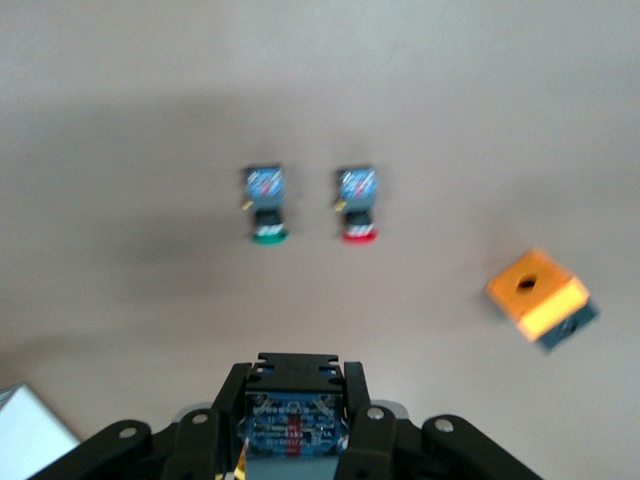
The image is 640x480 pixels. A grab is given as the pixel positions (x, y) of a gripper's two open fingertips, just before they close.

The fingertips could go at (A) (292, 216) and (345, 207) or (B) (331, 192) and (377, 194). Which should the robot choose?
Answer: B

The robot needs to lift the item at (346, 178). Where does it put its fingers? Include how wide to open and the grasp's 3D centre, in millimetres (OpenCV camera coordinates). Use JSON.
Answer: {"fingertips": [[326, 206], [380, 201]], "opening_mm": 58, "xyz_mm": [34, -40, 414]}

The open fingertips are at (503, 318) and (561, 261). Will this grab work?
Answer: Yes

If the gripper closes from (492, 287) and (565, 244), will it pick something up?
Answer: No

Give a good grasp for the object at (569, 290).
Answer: [[512, 328], [578, 279]]

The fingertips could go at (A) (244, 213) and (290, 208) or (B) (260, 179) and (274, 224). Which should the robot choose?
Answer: A

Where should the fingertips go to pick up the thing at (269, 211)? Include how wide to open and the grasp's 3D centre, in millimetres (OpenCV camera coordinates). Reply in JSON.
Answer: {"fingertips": [[243, 204], [292, 201]], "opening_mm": 51, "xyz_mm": [-57, -40, 406]}

